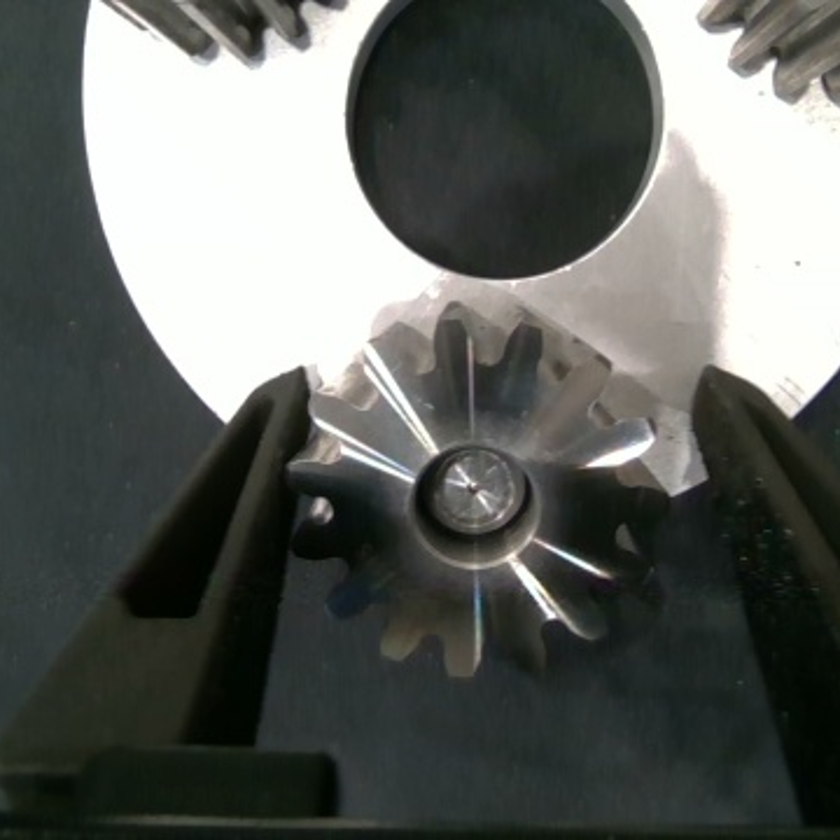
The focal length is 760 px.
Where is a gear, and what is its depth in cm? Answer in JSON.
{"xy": [470, 474], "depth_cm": 10.3}
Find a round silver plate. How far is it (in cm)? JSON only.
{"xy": [740, 276], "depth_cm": 12.1}
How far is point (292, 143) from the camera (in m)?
0.12
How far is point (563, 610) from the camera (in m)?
0.10
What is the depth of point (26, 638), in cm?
14.7
